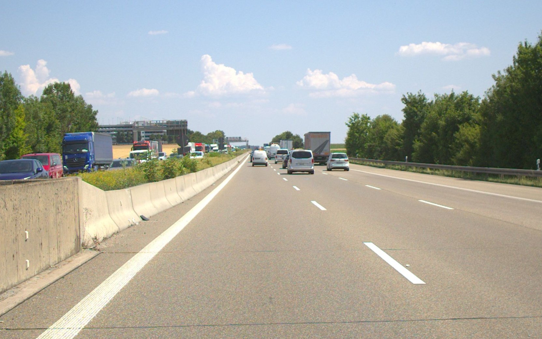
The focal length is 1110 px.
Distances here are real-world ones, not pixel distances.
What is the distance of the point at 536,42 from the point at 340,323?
60.9m

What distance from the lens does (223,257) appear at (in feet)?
54.7

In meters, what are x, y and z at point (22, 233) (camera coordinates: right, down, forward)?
(-2.76, 0.71, 12.38)

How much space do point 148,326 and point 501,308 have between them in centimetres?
363

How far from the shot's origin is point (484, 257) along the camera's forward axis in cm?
1698

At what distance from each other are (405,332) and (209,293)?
10.6ft

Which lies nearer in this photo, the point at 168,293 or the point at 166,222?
the point at 168,293

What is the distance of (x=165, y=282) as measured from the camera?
13.5m

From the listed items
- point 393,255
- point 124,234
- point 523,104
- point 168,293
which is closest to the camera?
point 168,293

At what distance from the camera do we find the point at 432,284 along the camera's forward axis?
13238 mm

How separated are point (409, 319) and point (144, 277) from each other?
439 cm

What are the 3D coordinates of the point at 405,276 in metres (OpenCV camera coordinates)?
(1.71, 1.35, 14.17)

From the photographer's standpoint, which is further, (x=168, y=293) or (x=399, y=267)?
(x=399, y=267)

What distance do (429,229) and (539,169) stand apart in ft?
145

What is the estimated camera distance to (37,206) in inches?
517

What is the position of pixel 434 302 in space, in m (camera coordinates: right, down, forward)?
(1.73, 1.39, 11.74)

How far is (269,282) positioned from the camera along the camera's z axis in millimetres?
13567

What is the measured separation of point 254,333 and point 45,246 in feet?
15.7

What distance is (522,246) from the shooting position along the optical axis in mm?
18914

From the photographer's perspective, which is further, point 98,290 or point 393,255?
point 393,255

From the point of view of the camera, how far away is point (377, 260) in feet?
53.7

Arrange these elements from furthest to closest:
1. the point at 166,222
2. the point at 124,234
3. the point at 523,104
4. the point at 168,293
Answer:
1. the point at 523,104
2. the point at 166,222
3. the point at 124,234
4. the point at 168,293

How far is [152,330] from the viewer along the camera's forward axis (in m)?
9.83
